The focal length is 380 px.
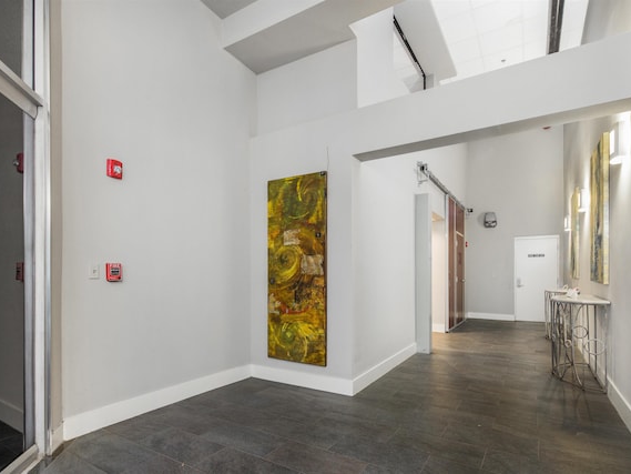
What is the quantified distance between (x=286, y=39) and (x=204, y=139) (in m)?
1.35

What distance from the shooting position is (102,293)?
2.98 metres

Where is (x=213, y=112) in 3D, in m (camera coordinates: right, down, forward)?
(-1.08, -1.31, 4.02)

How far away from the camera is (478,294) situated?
30.6ft

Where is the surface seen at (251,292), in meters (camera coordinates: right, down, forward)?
(-0.73, 0.64, 4.33)

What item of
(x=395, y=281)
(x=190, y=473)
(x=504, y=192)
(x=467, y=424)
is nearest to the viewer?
(x=190, y=473)

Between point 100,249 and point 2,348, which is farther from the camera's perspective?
point 100,249

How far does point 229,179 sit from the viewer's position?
13.7ft

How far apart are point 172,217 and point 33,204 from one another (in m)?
1.15

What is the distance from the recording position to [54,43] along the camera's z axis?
271cm

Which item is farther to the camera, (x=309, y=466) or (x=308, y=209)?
(x=308, y=209)

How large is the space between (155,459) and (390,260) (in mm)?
3241

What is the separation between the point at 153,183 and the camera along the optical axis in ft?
11.2

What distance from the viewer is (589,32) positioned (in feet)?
16.0

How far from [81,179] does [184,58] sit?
163 centimetres

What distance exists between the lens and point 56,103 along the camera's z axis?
2.71 m

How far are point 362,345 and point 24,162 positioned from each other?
10.4ft

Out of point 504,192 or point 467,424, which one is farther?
point 504,192

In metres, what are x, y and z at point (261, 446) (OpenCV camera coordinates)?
(-0.37, 1.44, 2.60)

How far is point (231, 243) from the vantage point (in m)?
4.15

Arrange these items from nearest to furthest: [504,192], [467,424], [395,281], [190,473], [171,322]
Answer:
[190,473]
[467,424]
[171,322]
[395,281]
[504,192]

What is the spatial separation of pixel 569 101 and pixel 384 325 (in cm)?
289

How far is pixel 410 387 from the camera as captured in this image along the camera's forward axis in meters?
3.86
